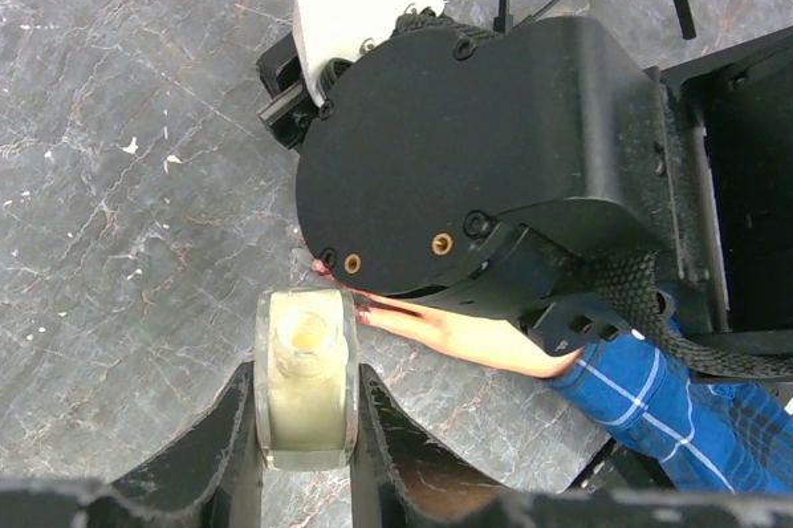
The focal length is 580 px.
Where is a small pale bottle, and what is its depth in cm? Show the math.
Position in the image: (306, 357)
Edges: (306, 289), (306, 470)
Size in the image = 470 - 289 = 181 px
True size ≈ 3.9 cm
Distance from the camera = focal length × true size / size in the image = 580 × 3.9 / 181 = 12.5 cm
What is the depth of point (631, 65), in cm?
11.2
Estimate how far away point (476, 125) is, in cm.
10.7
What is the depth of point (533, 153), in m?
0.099
